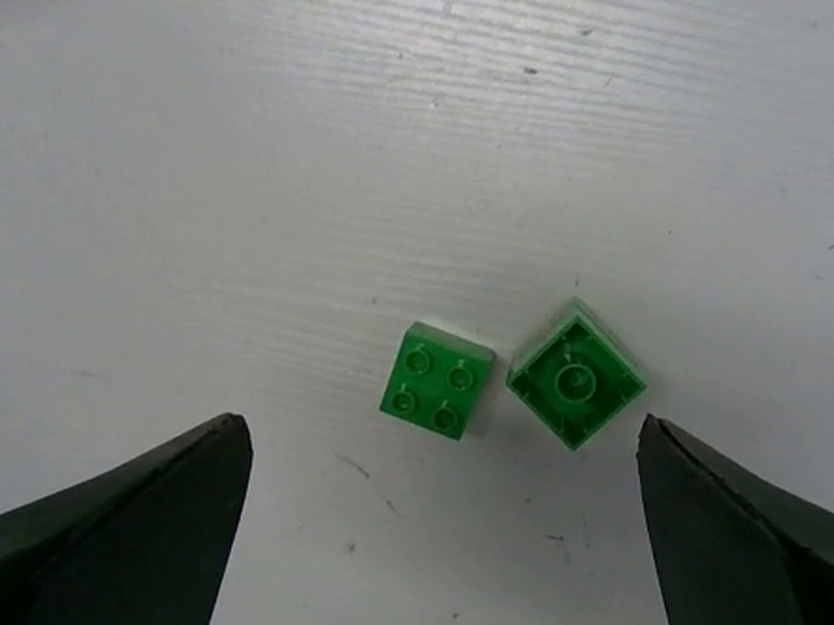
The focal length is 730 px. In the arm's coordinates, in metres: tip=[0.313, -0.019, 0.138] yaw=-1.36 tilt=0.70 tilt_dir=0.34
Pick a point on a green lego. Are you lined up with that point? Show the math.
Green lego: pixel (443, 368)
Where the gripper would land if lowered straight down: (494, 331)
Error right in the picture ≈ -0.017 m
Error up in the picture ≈ -0.011 m
Picture right, in the arm's axes = (cos(yaw), sin(yaw)) = (cos(-1.36), sin(-1.36)) = (0.209, -0.978)
Picture up, in the arm's axes = (-sin(yaw), cos(yaw)) = (0.978, 0.209)
Move = error right · picture right + error up · picture up = -0.017 · (0.209, -0.978) + (-0.011) · (0.978, 0.209) = (-0.014, 0.014) m
Goal = tip + move = (0.313, -0.019) + (-0.014, 0.014) = (0.299, -0.005) m
Distance to move = √((-0.014)² + 0.014²) = 0.01980 m
Lined up (within 0.02 m)? 0.01980 < 0.02, so yes
